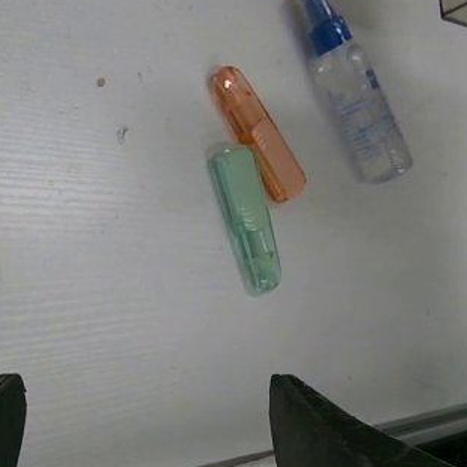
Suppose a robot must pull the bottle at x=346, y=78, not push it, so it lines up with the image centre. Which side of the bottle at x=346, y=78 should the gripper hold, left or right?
left
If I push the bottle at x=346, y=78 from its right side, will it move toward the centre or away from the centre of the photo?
toward the centre
